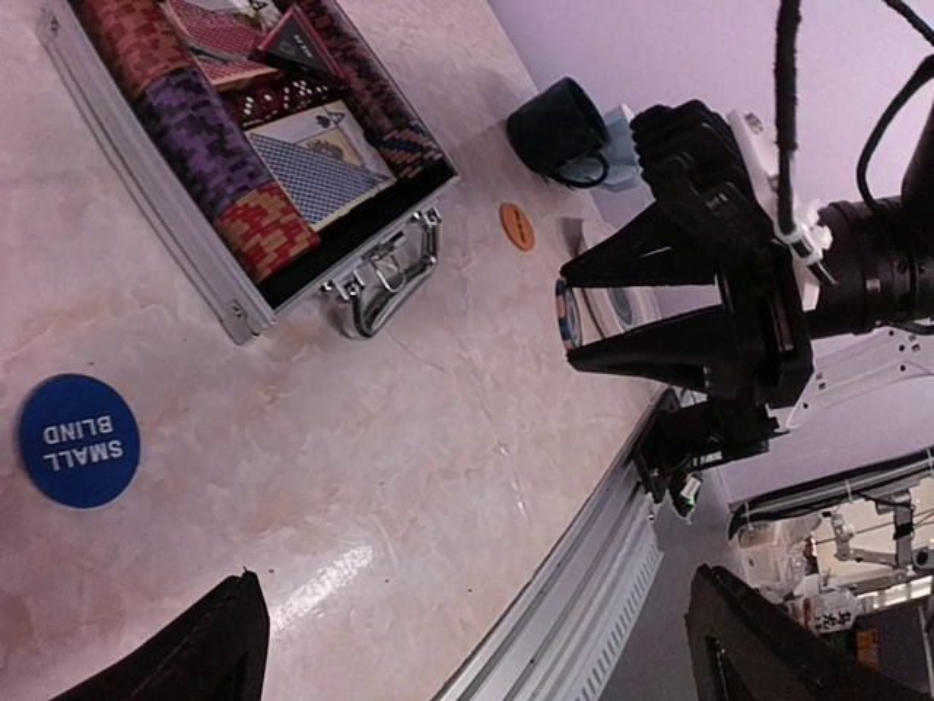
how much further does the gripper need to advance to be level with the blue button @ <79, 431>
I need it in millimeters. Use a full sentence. The approach-axis offset between the TCP and the blue button @ <79, 431> is 59 mm.
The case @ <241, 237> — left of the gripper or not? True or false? true
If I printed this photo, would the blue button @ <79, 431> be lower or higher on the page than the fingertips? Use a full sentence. In the photo, the blue button @ <79, 431> appears higher than the fingertips.
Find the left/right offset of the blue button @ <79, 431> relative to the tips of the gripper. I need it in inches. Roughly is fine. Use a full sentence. Centering the tool tip on the blue button @ <79, 431> calls for a sideways translation of 6 in to the left.
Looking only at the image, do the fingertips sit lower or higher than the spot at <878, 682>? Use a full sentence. The fingertips are higher in the image.
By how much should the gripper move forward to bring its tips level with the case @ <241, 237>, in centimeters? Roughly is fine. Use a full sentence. The axial distance from the jaws to the case @ <241, 237> is 13 cm.
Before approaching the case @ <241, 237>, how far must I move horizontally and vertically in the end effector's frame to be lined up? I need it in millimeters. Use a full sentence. In the end effector's frame, pointing the fingers straight at the case @ <241, 237> calls for a shift of 94 mm to the left and 43 mm up.
